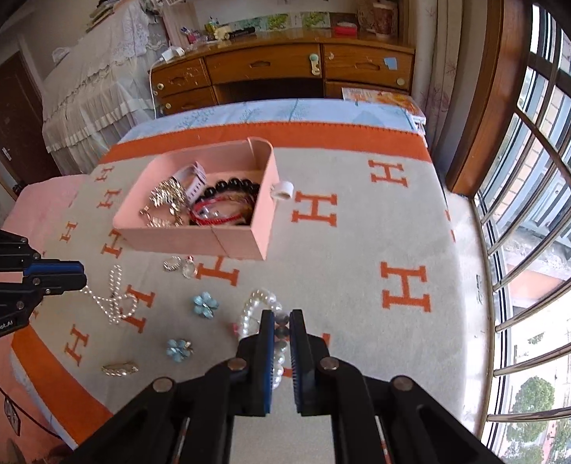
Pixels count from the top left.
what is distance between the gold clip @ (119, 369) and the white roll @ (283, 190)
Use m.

roughly 0.247 metres

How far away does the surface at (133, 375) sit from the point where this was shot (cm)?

roughly 16.4 centimetres

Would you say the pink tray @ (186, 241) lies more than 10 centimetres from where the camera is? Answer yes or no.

yes

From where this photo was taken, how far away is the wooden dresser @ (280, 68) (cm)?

roughly 80.0 centimetres

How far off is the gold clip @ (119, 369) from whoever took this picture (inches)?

roughly 6.5 inches

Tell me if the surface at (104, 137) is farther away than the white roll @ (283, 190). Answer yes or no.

yes

